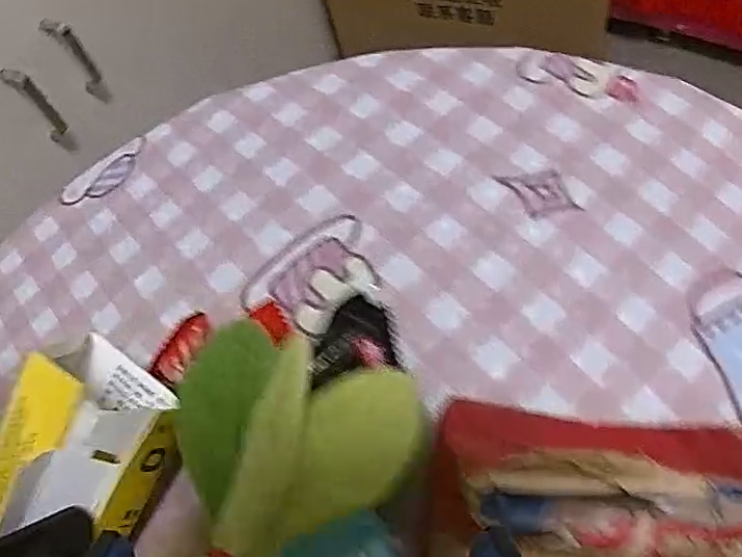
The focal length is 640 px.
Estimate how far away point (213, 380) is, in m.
0.165
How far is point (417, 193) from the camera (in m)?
0.242
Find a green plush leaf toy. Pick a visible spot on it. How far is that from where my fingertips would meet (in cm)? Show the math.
Where the fingertips would meet: at (311, 553), depth ≈ 12.9 cm
Green plush leaf toy: at (278, 463), depth ≈ 15.7 cm
Ahead = object depth − fingertip depth = 15.7 − 12.9 = 2.8 cm
Right of the fingertips ≈ -0.8 cm
Down from the fingertips ≈ -1.5 cm
Straight-line distance = √(ahead² + right² + down²) = √(2.8² + (-0.8)² + (-1.5)²) = 3.3 cm
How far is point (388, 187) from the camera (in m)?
0.247
